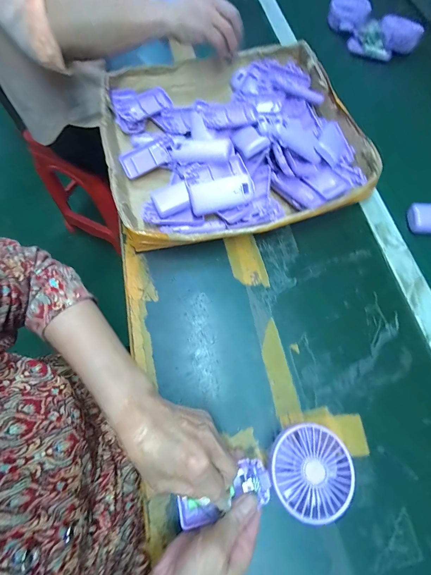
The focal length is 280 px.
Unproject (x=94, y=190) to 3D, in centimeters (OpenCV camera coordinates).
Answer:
(-45.3, -36.2, 104.8)

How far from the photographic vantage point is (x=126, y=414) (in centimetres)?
25.0

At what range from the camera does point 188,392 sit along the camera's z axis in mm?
354

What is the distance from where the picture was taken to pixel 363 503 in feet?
1.031

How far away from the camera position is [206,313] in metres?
0.399

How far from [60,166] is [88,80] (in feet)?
1.486

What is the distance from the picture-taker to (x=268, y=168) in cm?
44.3

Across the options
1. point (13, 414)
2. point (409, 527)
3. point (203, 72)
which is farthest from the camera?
point (203, 72)

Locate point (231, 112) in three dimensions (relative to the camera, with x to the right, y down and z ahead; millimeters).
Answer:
(28, -299, 480)

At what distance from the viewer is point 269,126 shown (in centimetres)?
42.5

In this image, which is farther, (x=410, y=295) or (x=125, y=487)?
(x=410, y=295)

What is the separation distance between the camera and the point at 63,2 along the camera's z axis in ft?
1.373

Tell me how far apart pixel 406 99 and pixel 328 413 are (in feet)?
2.600

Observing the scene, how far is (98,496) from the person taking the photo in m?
0.286

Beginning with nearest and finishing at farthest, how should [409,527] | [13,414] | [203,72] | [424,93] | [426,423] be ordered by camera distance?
[13,414], [409,527], [426,423], [203,72], [424,93]

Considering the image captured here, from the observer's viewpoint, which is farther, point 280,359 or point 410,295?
point 410,295

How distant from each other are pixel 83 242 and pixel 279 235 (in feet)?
3.709

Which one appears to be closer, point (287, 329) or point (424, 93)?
point (287, 329)

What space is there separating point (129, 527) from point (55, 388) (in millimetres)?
209

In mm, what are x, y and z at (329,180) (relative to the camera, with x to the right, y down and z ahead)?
(181, -171, 446)

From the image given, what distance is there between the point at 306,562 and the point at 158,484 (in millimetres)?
193

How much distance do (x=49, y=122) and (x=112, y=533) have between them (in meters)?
0.900

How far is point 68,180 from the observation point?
1.138m
